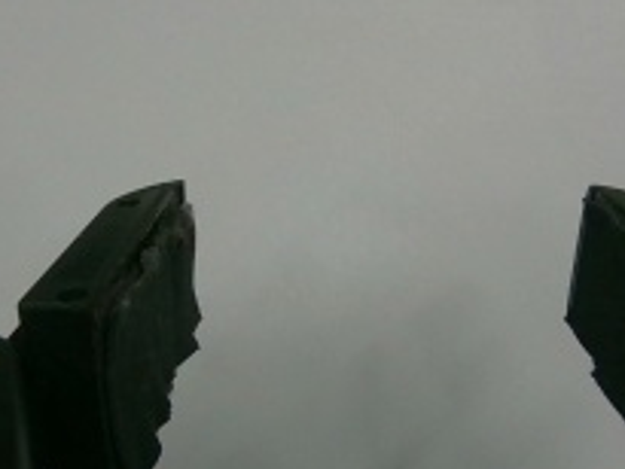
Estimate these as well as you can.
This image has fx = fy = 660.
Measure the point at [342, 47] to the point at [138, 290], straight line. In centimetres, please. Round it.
Straight-line distance, the point at [342, 47] to the point at [138, 290]: 20 cm.
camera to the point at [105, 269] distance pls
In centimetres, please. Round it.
The point at [105, 269] appears at a camera distance of 8 cm.
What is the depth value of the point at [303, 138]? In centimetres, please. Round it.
The image puts the point at [303, 138] at a depth of 23 cm.
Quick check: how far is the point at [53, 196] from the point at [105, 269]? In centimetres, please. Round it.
The straight-line distance between the point at [53, 196] and the point at [105, 269] is 15 cm.
